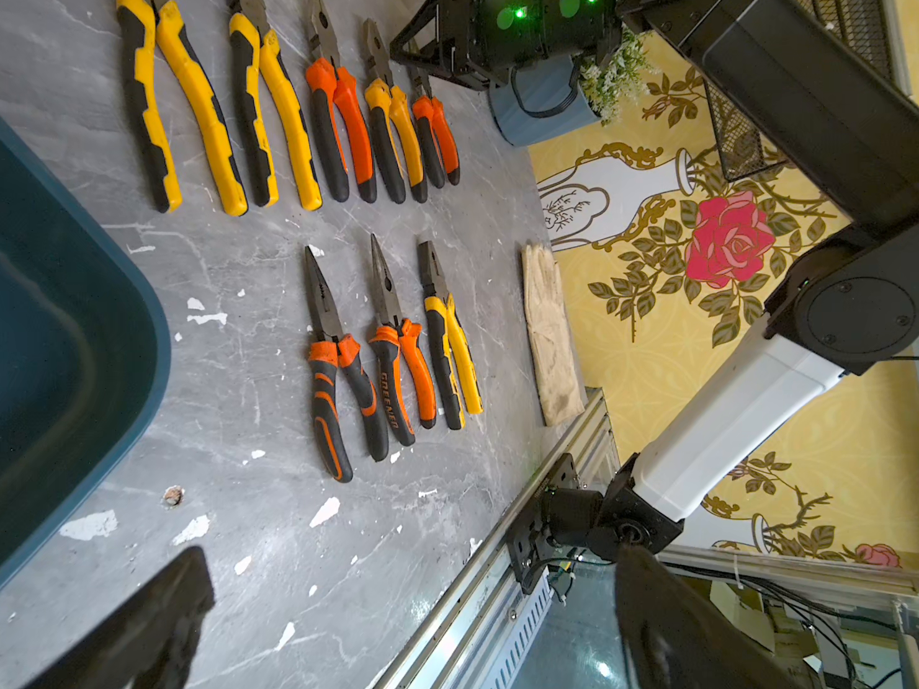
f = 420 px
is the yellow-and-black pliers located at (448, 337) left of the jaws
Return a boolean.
false

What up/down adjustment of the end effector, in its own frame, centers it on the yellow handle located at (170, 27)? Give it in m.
up: 0.129 metres

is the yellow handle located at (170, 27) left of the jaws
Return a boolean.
true

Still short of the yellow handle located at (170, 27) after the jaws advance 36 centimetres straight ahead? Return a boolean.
false

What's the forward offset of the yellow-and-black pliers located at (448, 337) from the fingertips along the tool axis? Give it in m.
roughly 0.311 metres

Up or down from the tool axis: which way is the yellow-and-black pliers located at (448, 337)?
down

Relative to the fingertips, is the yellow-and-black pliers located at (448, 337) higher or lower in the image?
higher

